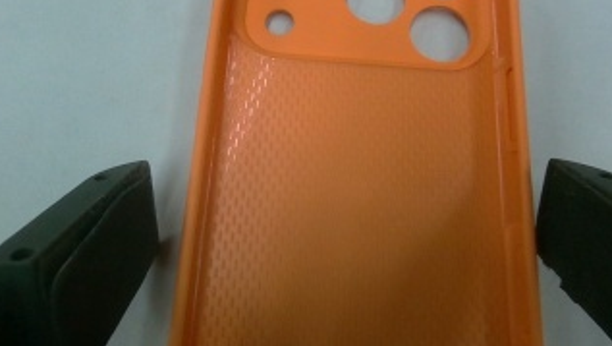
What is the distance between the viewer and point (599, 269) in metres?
0.07

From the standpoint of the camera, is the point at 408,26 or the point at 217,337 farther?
the point at 408,26

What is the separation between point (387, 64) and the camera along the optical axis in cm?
11.0

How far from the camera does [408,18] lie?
0.11 m

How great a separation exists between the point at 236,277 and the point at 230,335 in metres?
0.01

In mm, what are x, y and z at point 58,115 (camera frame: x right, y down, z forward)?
(-63, -15, 106)

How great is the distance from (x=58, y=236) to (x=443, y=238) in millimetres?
79

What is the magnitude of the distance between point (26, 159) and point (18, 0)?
0.154ft

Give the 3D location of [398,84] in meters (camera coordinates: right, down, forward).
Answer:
(0.024, -0.023, 0.109)

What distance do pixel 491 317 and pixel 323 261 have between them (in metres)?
0.04

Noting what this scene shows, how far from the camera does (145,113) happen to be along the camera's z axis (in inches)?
4.19

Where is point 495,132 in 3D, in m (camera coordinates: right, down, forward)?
(0.048, -0.010, 0.106)

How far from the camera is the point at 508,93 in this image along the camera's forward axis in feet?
0.34

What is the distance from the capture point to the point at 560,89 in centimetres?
11.3

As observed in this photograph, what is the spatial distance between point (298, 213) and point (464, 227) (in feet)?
0.13

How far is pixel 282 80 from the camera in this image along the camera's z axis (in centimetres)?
10.8

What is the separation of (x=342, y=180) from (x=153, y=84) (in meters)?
0.06

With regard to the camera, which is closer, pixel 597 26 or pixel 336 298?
pixel 336 298

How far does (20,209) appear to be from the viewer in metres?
0.10

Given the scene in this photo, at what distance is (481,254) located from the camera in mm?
100
